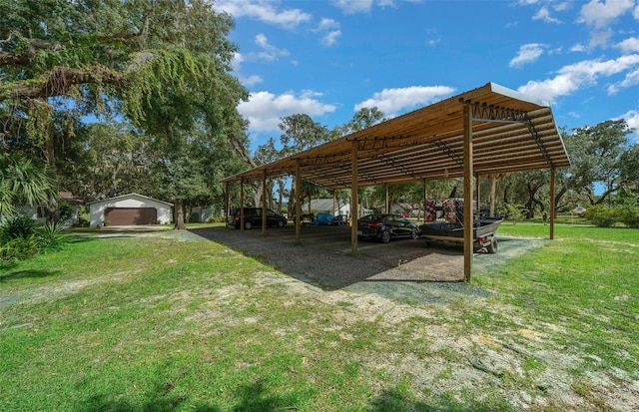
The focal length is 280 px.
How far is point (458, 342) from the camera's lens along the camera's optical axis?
126 inches

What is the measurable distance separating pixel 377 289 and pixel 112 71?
21.8ft

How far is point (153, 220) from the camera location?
2569 centimetres

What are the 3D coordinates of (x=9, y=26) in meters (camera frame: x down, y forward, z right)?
(-6.45, 9.99, -11.13)

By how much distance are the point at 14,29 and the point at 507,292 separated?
17.1 metres

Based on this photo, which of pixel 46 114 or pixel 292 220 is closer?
pixel 46 114

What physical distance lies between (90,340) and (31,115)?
461cm

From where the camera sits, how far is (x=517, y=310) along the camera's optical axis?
417cm

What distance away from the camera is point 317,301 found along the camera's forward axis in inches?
179

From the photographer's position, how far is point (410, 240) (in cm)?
1218

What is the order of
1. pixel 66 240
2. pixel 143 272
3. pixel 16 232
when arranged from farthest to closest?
pixel 66 240, pixel 16 232, pixel 143 272

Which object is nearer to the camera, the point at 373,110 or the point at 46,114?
the point at 46,114

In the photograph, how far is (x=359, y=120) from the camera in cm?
3133

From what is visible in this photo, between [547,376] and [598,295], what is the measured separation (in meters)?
3.44

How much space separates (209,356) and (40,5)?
14.2m

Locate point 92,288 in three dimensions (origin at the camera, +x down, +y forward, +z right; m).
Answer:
(1.60, 5.38, -4.39)

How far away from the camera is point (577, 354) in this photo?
2.94 m

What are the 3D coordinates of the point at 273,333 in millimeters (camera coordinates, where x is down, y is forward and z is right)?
(1553, 3383, -564)

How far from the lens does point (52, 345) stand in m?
3.14

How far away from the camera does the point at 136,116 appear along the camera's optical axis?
6.21 metres

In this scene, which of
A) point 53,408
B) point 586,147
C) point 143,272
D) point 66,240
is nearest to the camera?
point 53,408

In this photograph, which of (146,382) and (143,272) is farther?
(143,272)

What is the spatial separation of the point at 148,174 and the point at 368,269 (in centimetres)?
3525
